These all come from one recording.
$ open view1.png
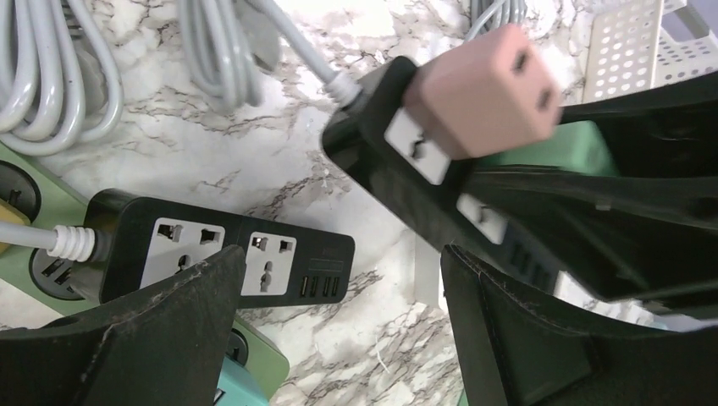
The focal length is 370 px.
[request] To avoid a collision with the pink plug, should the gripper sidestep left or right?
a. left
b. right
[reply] a
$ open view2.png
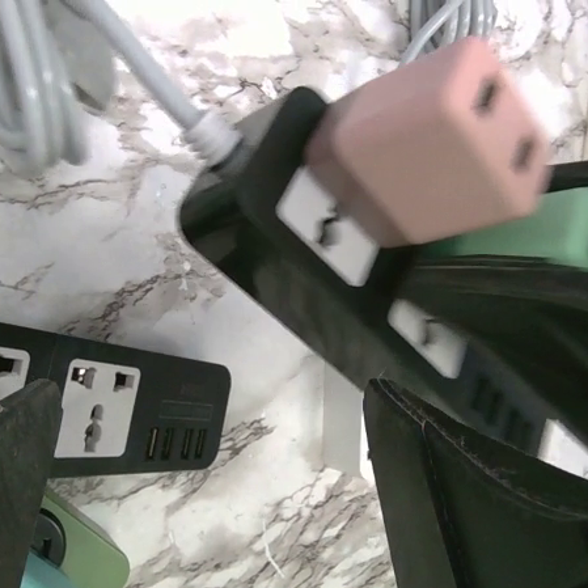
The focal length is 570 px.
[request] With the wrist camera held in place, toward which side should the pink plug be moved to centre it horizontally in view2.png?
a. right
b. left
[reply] b
